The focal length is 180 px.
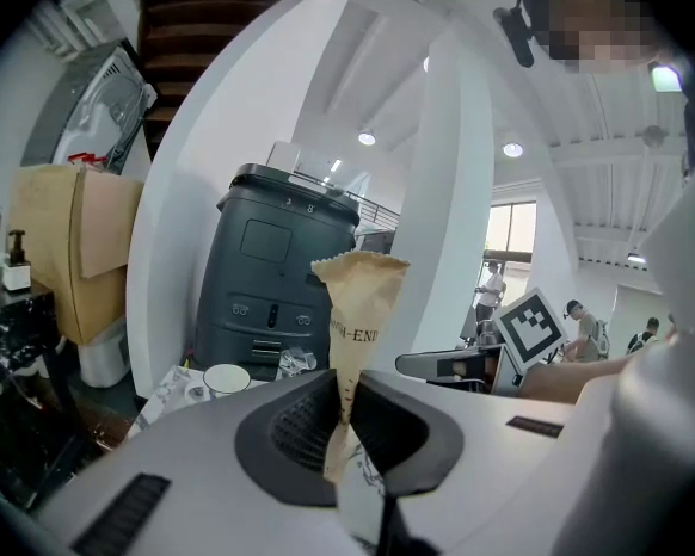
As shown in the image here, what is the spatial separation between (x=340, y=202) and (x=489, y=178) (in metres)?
0.52

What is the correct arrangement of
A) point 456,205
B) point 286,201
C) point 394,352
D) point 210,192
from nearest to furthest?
point 456,205, point 394,352, point 286,201, point 210,192

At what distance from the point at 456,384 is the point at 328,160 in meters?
6.19

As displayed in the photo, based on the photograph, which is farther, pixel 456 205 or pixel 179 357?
pixel 179 357

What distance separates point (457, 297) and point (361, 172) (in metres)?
6.00

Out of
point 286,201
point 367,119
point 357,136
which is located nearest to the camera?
point 286,201

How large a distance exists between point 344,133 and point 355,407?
20.939ft

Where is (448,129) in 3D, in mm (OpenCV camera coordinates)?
(338, -493, 457)

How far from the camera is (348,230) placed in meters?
0.71

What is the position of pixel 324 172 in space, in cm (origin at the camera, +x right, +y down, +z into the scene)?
(-72.8, -340.4, 529.3)

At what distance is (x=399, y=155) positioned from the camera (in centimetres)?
519.7

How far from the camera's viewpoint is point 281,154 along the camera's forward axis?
156.2 centimetres

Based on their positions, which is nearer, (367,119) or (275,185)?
(275,185)

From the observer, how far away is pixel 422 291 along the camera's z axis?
0.47 meters

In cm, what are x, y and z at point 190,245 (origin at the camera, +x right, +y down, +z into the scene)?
(-63.1, -13.5, 58.1)

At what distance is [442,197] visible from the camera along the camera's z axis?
0.46 meters

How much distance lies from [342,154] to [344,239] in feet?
18.34

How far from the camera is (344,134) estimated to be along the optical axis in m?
4.66

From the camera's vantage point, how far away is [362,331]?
0.09 metres

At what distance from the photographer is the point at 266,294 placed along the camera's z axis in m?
0.58

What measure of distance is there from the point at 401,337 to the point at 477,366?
1.137ft

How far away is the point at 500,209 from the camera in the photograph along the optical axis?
4.76 metres

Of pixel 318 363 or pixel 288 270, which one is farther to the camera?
pixel 318 363
